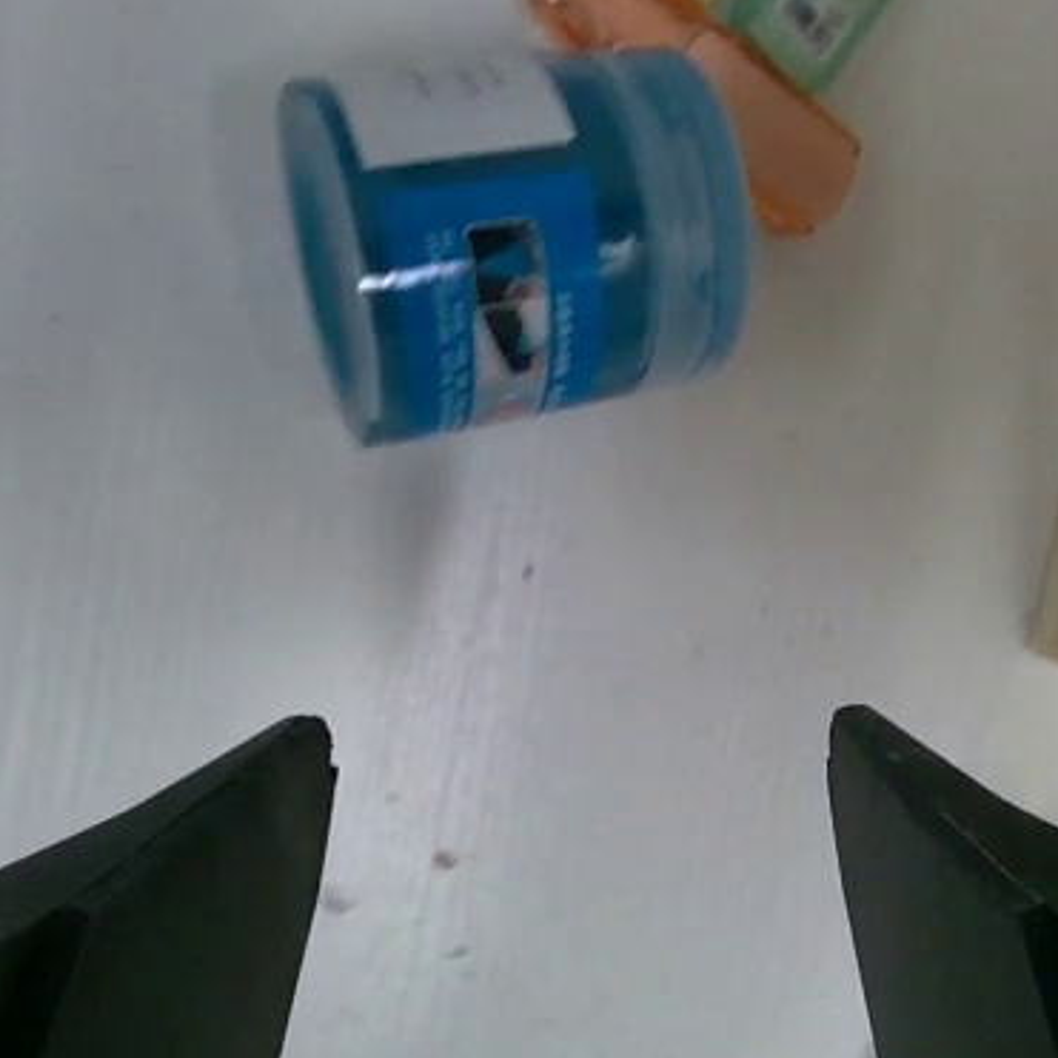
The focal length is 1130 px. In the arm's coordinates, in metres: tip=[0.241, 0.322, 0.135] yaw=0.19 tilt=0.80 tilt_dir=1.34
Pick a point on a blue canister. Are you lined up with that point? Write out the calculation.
Blue canister: at (529, 226)
Spot straight below the gripper: (403, 609)
Gap right in the image ≈ 0.009 m
Gap up in the image ≈ 0.072 m
Image right, in the arm's axes = (cos(yaw), sin(yaw)) = (cos(0.19), sin(0.19)) = (0.982, 0.189)
Image up, in the arm's axes = (-sin(yaw), cos(yaw)) = (-0.189, 0.982)
Move = gap right × image right + gap up × image up = 0.009 × (0.982, 0.189) + 0.072 × (-0.189, 0.982) = (-0.005, 0.072) m
Target = tip + move = (0.241, 0.322) + (-0.005, 0.072) = (0.236, 0.394) m
Distance to move = √((-0.005)² + 0.072²) = 0.072 m
Lined up (within 0.02 m)? 0.072 ≥ 0.02, so no
